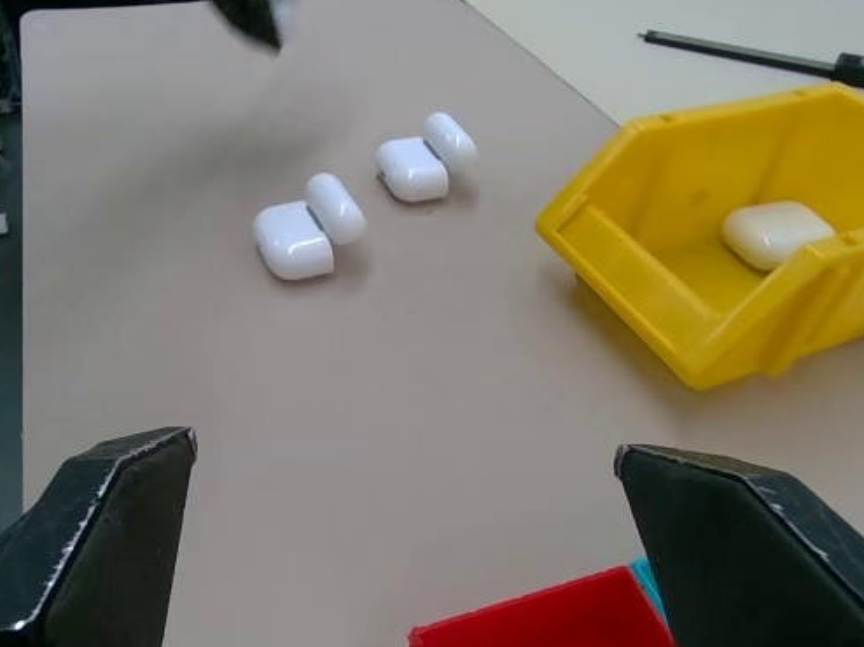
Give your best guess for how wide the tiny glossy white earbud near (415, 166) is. 5.1 centimeters.
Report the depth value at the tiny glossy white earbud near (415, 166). 37.4 centimeters.
